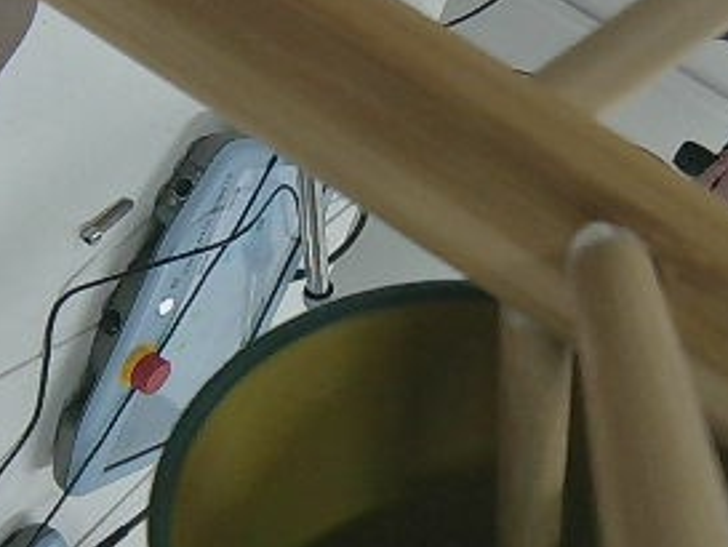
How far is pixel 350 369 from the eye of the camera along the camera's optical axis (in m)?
0.185

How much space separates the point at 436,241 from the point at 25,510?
0.869 metres

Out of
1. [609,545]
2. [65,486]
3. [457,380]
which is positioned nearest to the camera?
[609,545]

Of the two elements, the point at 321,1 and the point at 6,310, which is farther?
the point at 6,310

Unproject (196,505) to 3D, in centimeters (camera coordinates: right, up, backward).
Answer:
(-2.3, -3.2, -17.2)

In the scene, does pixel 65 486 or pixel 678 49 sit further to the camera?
pixel 65 486

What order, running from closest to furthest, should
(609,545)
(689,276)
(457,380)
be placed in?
(609,545) < (689,276) < (457,380)

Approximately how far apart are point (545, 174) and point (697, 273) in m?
0.020

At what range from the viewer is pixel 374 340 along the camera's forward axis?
0.183 meters

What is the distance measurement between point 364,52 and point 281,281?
922mm

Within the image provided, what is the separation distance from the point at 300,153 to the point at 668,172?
4.4 centimetres

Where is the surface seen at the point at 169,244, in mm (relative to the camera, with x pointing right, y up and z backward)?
(-129, 19, -848)

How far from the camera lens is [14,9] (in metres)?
0.430

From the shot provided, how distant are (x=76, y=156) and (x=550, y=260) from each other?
2.073 feet

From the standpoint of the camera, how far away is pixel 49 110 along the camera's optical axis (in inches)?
27.19

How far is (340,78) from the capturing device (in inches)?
5.73

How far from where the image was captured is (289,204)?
98.1 cm

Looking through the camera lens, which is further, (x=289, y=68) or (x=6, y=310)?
(x=6, y=310)

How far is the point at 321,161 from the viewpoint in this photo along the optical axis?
5.91 inches

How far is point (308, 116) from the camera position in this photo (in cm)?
14.8

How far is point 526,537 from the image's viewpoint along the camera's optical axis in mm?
176

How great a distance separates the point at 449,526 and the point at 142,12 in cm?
9.9

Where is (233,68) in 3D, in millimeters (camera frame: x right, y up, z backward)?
(-15, 24, -150)
